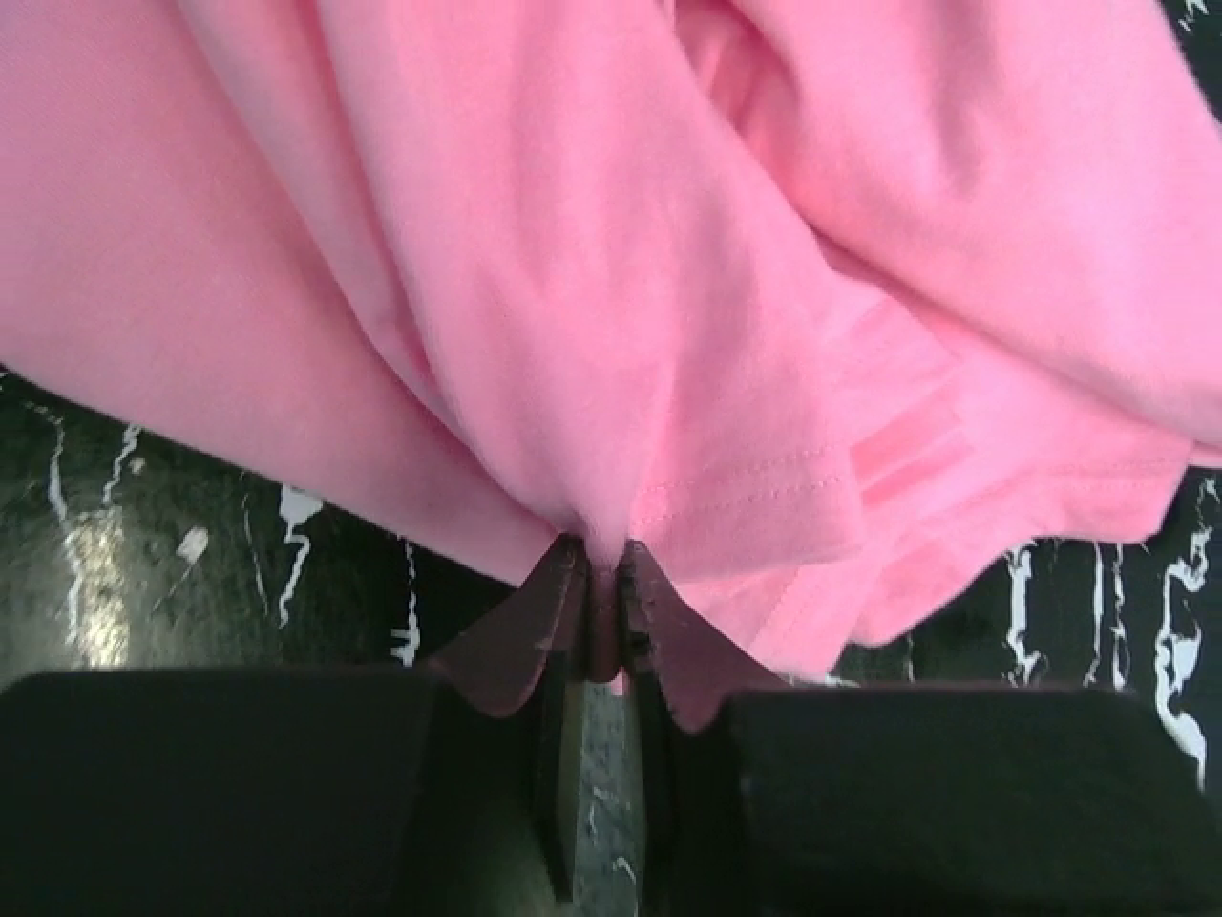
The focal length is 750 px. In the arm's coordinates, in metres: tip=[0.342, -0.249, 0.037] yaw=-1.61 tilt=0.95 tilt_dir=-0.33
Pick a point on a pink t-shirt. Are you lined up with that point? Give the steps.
Pink t-shirt: pixel (631, 287)
Where the gripper would land, going straight down: (604, 561)
Error right in the image ≈ -0.002 m
Error up in the image ≈ 0.051 m
Image right, in the arm's axes = (cos(yaw), sin(yaw)) = (cos(-1.61), sin(-1.61)) = (-0.039, -0.999)
Image up, in the arm's axes = (-sin(yaw), cos(yaw)) = (0.999, -0.039)
Move = error right * image right + error up * image up = -0.002 * (-0.039, -0.999) + 0.051 * (0.999, -0.039) = (0.051, 0.000) m
New position = tip + move = (0.342, -0.249) + (0.051, 0.000) = (0.393, -0.249) m
Distance to move = sqrt(0.051^2 + 0.000^2) = 0.051 m
Lined up (within 0.02 m)? 0.051 >= 0.02, so no
